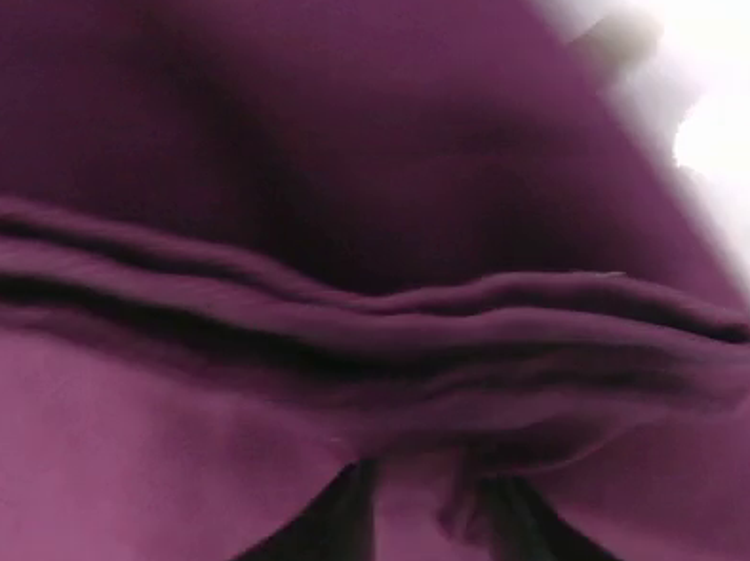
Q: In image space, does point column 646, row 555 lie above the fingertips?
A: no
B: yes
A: A
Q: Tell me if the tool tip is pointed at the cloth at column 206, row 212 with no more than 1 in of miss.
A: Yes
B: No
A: B
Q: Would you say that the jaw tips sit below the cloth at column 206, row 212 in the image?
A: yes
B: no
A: A
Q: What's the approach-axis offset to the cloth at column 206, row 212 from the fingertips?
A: 0.6 in.
